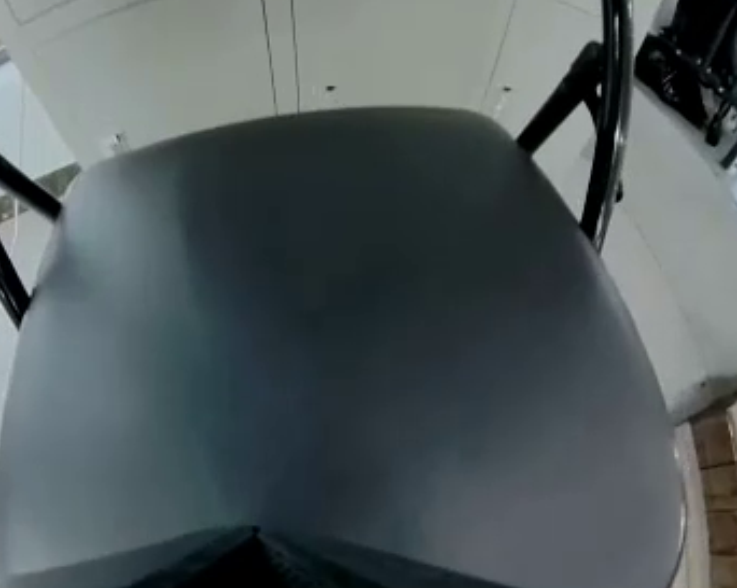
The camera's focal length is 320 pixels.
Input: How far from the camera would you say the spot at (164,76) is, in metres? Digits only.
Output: 0.383
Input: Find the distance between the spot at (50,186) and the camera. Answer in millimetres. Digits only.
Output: 666
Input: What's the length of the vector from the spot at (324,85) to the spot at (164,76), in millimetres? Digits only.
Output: 233
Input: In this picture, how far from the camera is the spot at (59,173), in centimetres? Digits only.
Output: 65.9
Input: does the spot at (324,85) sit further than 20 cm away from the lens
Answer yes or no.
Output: yes
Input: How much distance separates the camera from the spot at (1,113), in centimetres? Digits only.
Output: 47.9
